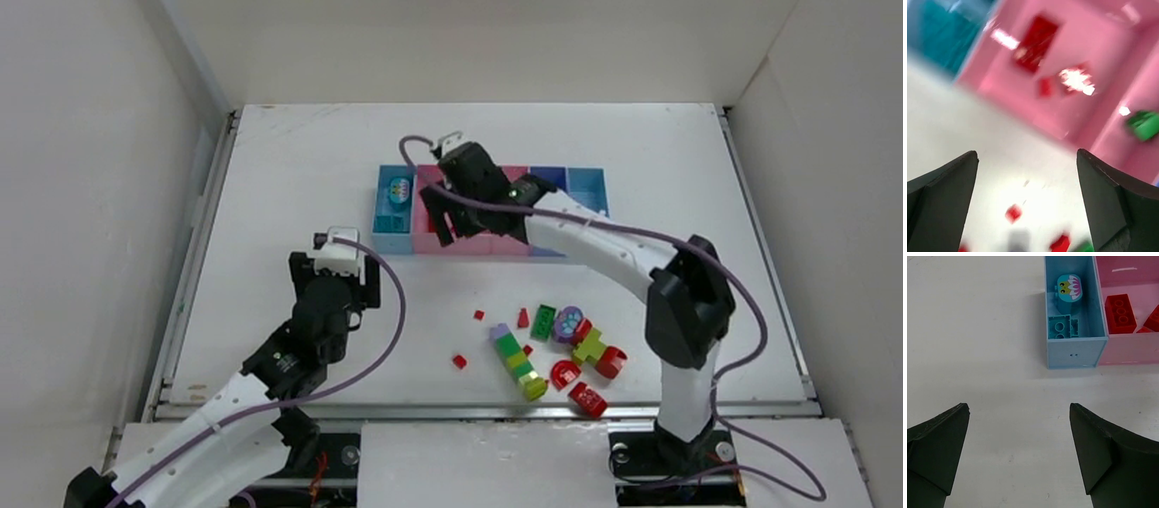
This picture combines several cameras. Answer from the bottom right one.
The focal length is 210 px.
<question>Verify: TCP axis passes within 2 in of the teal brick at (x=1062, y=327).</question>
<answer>Nope</answer>
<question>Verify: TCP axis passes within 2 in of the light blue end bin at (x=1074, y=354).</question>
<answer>Nope</answer>
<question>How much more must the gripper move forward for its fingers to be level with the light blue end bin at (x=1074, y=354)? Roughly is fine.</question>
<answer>Looks like 13 cm.</answer>
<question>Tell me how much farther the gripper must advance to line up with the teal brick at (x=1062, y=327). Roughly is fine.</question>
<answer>Something like 17 cm.</answer>
